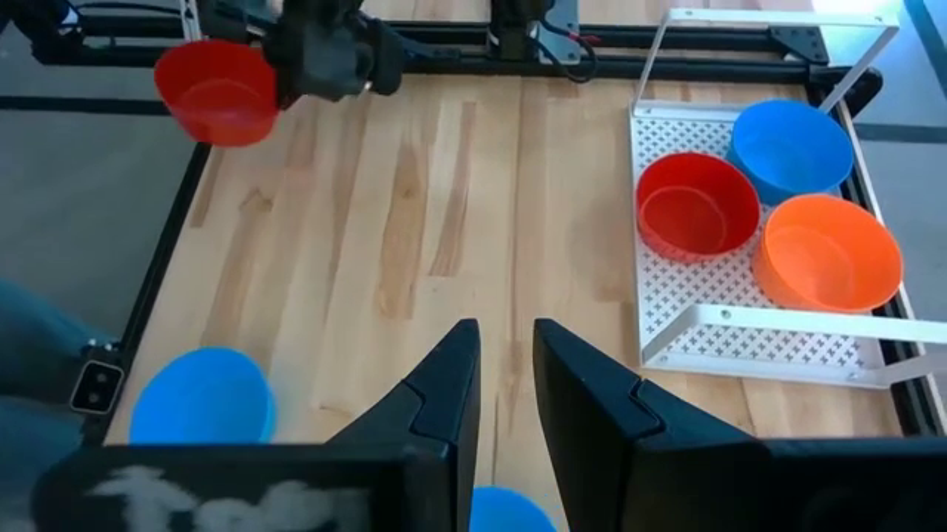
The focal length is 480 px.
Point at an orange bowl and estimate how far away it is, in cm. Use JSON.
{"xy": [826, 259], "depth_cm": 48.0}
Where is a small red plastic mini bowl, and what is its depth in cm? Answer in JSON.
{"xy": [699, 201], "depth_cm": 52.0}
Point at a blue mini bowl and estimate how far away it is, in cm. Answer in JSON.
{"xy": [505, 503], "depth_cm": 38.6}
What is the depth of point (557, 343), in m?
0.09
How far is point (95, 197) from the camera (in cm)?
154.3
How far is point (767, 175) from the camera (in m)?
0.53
